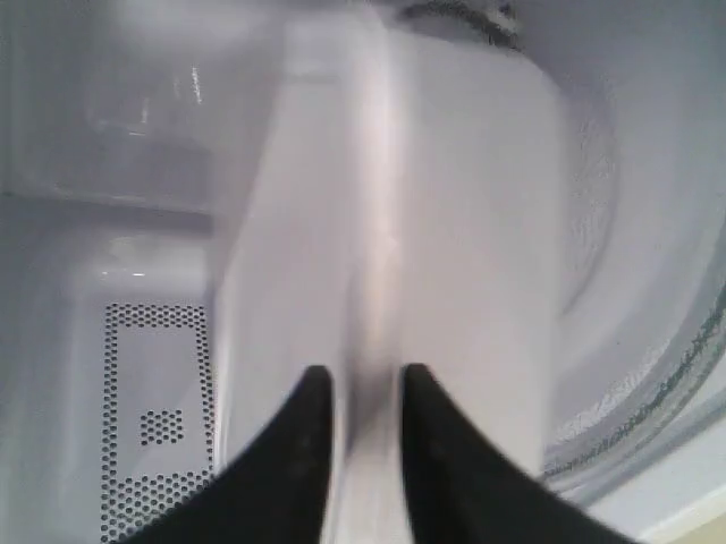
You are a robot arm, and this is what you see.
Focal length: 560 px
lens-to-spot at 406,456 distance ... 0.094 metres.
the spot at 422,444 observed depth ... 0.084 metres.
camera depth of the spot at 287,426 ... 0.088 metres.
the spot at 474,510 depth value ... 0.065 metres.
